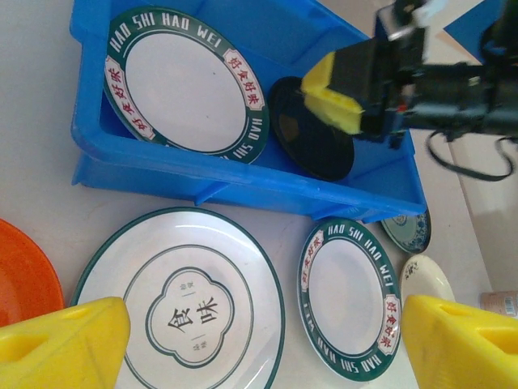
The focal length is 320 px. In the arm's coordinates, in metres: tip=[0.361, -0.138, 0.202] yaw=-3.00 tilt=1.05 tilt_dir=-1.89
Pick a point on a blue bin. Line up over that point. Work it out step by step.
Blue bin: pixel (283, 36)
Spot straight below the gripper: (112, 331)
Error right in the image ~ 0.129 m
Error up in the image ~ 0.337 m
Image right, in the arm's axes = (cos(yaw), sin(yaw)) = (cos(-3.00), sin(-3.00)) = (-0.990, -0.141)
Image up, in the arm's axes = (-sin(yaw), cos(yaw)) = (0.141, -0.990)
Move = error right * image right + error up * image up = 0.129 * (-0.990, -0.141) + 0.337 * (0.141, -0.990) = (-0.080, -0.352) m
Target = tip + move = (0.361, -0.138) + (-0.080, -0.352) = (0.281, -0.490) m
Distance to move = sqrt((-0.080)**2 + (-0.352)**2) = 0.361 m
Lined up before the move (within 0.02 m)? 0.361 >= 0.02, so no
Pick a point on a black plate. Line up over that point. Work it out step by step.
Black plate: pixel (320, 149)
Spot straight below the gripper: (112, 331)
Error right in the image ~ 0.214 m
Error up in the image ~ 0.221 m
Image right, in the arm's axes = (cos(yaw), sin(yaw)) = (cos(-3.00), sin(-3.00)) = (-0.990, -0.141)
Image up, in the arm's axes = (-sin(yaw), cos(yaw)) = (0.141, -0.990)
Move = error right * image right + error up * image up = 0.214 * (-0.990, -0.141) + 0.221 * (0.141, -0.990) = (-0.181, -0.249) m
Target = tip + move = (0.361, -0.138) + (-0.181, -0.249) = (0.180, -0.387) m
Distance to move = sqrt((-0.181)**2 + (-0.249)**2) = 0.308 m
Lined up before the move (within 0.02 m)? 0.308 >= 0.02, so no
